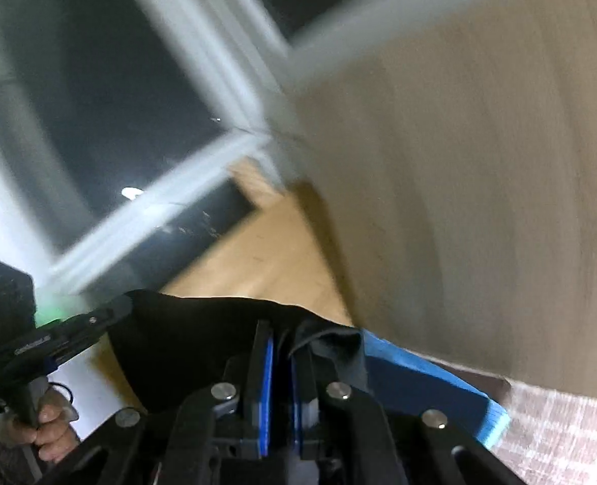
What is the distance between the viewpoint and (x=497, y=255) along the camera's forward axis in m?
0.275

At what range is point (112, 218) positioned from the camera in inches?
15.87

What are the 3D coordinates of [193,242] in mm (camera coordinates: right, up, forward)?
(-161, 0, 463)

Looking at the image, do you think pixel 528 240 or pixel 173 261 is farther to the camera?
pixel 173 261

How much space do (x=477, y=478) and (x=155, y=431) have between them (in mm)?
77

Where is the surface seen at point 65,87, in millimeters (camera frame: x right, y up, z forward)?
(-357, 245, 343)

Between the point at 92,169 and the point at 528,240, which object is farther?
the point at 92,169

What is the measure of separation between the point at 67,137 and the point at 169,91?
0.179 meters

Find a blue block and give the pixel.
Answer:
(428, 387)

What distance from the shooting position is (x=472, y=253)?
0.977 feet

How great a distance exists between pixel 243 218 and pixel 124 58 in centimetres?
34.2

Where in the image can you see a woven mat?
[586, 448]

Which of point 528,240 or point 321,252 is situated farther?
point 321,252

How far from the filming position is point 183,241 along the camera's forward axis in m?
0.455

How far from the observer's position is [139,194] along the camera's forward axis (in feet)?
1.385

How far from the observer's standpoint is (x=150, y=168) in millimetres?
428

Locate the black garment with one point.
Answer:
[189,341]

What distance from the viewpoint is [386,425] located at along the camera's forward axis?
0.062 metres

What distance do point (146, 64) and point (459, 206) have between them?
1.618 ft

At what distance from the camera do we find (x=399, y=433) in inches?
2.54
